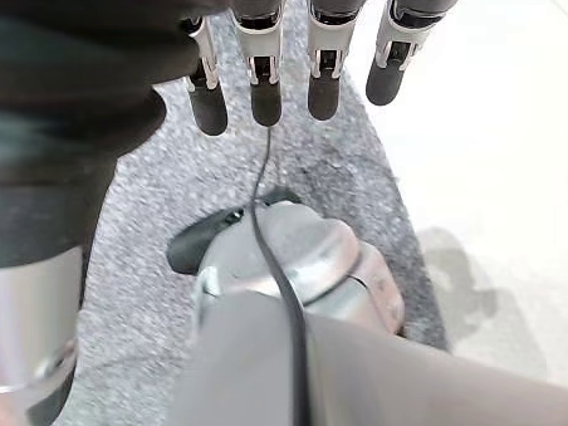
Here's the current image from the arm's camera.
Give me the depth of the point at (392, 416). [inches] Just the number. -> 4.2
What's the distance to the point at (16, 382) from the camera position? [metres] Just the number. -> 0.061
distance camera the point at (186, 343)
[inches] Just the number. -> 22.8
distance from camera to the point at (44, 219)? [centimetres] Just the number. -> 5.2
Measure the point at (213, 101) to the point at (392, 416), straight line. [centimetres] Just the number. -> 11.5
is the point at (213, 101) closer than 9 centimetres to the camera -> no
